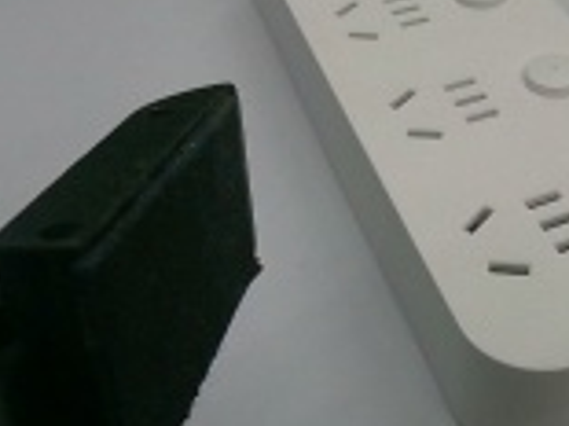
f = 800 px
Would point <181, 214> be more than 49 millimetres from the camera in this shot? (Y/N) Y.
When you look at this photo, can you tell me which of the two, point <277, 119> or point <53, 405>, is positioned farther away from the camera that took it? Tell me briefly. point <277, 119>
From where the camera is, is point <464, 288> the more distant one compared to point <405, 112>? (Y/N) N.
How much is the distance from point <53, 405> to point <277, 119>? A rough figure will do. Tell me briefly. Straight line: 160 millimetres.
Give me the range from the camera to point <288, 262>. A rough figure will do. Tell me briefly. Roughly 199 millimetres from the viewpoint.
